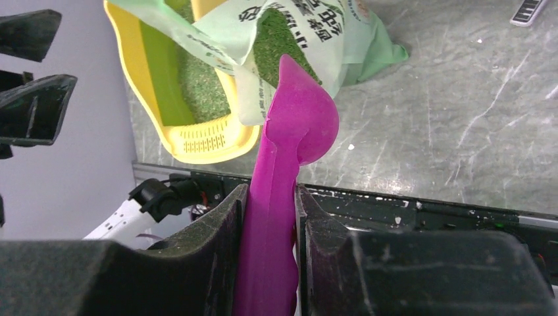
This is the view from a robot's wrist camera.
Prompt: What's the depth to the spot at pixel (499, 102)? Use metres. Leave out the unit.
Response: 0.347

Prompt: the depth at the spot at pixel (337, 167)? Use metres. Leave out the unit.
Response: 0.488

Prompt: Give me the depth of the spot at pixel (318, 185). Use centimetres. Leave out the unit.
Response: 51.9

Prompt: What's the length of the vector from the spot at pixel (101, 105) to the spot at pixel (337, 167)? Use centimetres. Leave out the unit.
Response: 69.2

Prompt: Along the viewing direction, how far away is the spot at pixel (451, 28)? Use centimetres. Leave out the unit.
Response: 35.9

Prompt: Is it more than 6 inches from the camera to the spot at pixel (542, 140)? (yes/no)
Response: yes

